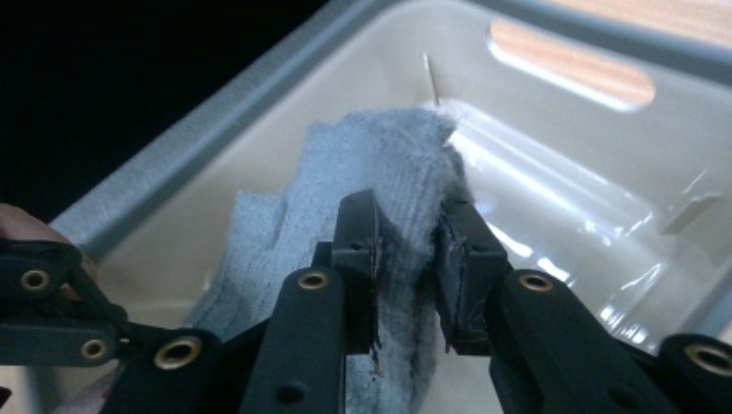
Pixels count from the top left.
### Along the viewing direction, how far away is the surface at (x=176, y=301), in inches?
8.8 inches

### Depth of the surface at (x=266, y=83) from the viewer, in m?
0.196 meters

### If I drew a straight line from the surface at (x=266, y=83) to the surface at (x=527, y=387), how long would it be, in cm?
18.3 centimeters

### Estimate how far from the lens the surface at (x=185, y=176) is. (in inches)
7.6 inches

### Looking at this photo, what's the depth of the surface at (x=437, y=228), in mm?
93 millimeters

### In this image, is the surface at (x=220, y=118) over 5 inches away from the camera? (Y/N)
Y

